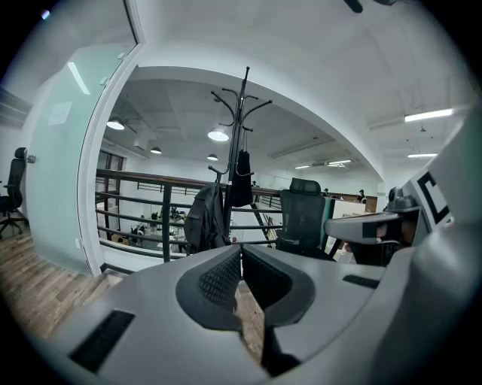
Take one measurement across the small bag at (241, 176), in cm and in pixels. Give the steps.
Real size ≈ 34.0 cm
Edges: (240, 207), (243, 150)
Size in the image = sqrt((243 - 240)^2 + (207 - 150)^2) = 57 px
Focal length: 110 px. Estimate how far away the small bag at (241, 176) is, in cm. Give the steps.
Distance = focal length * real size / size in the image = 110 * 34.0 / 57 = 65.6 cm
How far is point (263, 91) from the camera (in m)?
1.073
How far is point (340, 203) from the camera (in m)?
1.412
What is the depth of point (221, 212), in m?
0.578
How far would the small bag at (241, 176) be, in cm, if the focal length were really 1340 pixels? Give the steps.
Distance = focal length * real size / size in the image = 1340 * 34.0 / 57 = 799.3 cm
